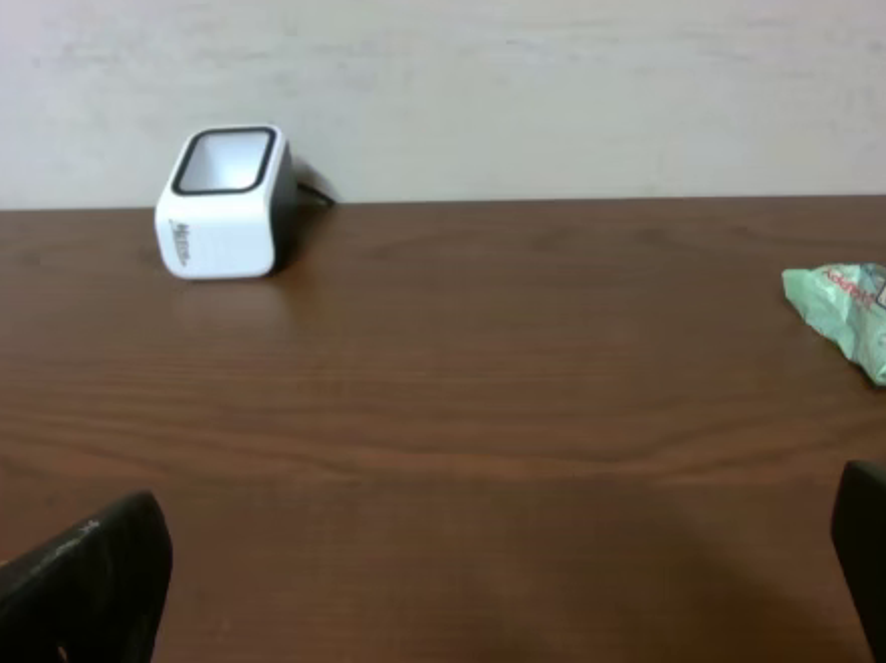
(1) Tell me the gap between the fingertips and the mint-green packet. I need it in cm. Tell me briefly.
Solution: The mint-green packet sits 37.6 centimeters from the gripper's fingertips.
